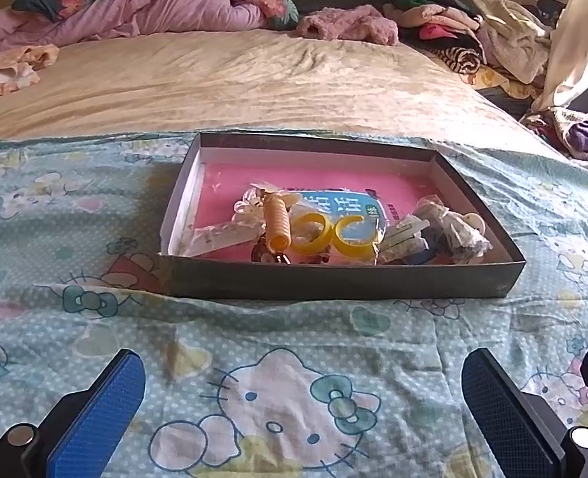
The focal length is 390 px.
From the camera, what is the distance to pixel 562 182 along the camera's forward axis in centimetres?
56.0

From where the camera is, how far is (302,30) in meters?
1.367

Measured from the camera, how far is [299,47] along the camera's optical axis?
1174 mm

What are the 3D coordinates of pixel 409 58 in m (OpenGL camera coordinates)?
(0.408, 0.643, -1.248)

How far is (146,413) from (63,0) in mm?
1416

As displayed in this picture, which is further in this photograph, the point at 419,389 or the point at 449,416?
the point at 419,389

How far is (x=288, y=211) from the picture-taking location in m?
0.325

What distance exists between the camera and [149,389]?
218 mm

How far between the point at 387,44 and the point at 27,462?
1653 millimetres

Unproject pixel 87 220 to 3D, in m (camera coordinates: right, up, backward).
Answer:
(-0.192, 0.018, -0.329)

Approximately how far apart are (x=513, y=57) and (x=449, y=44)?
1.074 feet

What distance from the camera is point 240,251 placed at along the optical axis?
308 millimetres

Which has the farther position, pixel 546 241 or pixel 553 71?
pixel 553 71

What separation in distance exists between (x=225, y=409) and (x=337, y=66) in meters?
0.975

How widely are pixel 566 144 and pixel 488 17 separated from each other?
768 mm

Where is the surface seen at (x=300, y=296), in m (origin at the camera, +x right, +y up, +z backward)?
(0.005, -0.042, -0.288)

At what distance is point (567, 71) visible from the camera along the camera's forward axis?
1.370 metres

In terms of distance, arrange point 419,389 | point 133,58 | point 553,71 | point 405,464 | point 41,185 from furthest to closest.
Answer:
point 553,71 > point 133,58 > point 41,185 > point 419,389 > point 405,464

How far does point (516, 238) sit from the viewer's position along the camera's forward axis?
1.280ft

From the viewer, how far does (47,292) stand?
24.3 centimetres

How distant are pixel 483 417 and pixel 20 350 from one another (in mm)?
266

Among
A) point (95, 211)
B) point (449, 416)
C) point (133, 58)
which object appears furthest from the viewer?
point (133, 58)

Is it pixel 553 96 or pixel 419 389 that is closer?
pixel 419 389
